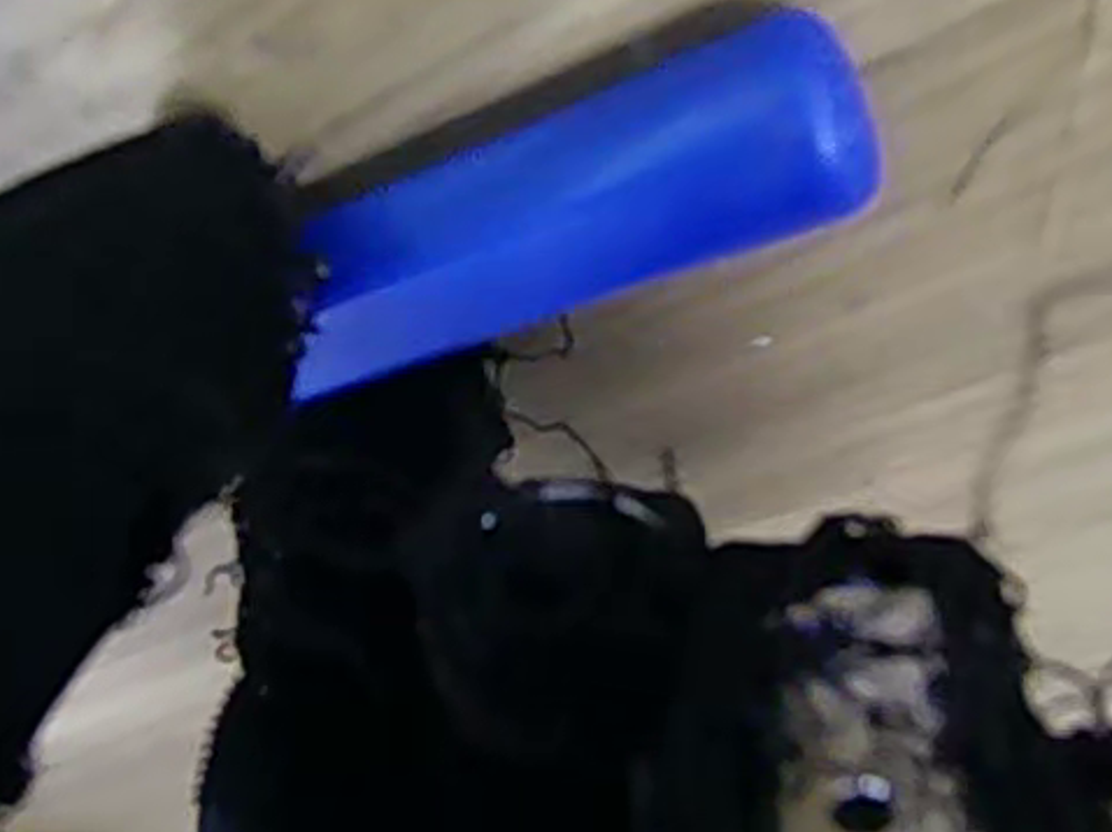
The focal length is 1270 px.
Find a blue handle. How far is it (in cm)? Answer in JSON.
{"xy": [701, 161], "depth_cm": 8.5}
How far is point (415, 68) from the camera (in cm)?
9.1
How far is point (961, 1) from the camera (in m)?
0.086
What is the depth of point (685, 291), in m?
0.111
